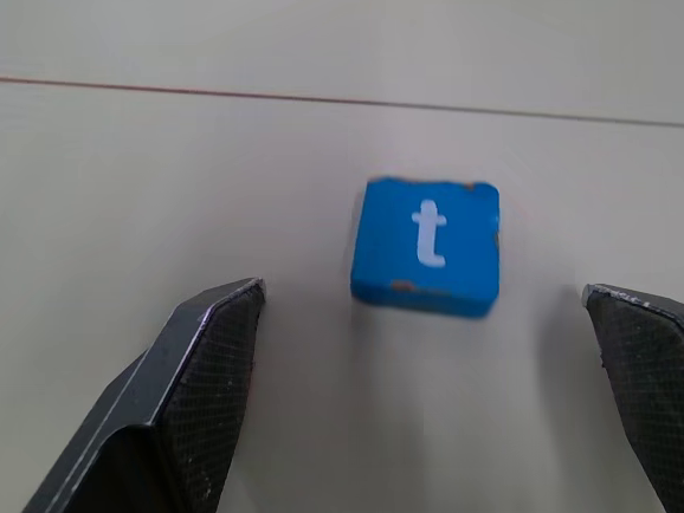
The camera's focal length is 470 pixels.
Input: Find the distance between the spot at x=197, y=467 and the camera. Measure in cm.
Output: 6 cm
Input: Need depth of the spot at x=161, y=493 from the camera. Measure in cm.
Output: 6 cm
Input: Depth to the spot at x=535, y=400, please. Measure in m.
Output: 0.09 m
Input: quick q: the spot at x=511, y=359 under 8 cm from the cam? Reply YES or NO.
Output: NO
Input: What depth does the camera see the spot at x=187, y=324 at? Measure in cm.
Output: 7 cm
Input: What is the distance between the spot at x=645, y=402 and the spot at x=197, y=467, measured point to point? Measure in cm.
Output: 7 cm
